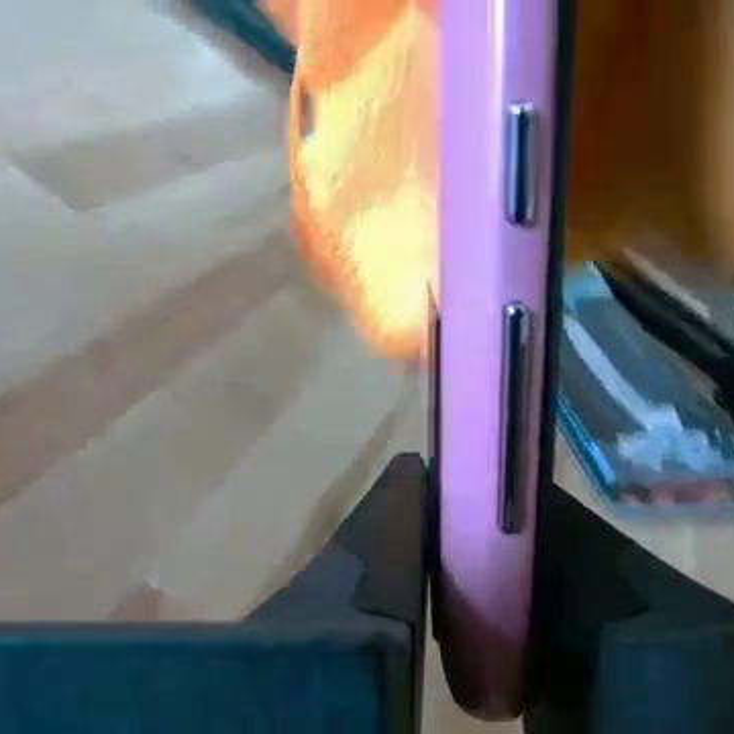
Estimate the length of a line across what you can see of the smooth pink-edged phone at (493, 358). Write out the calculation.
Real span ≈ 1.2 cm
Edges: (435, 357), (549, 360)
Span in the image = √((549 - 435)² + (360 - 357)²) = 114 px
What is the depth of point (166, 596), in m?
0.201
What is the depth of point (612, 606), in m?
0.061
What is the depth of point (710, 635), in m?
0.044
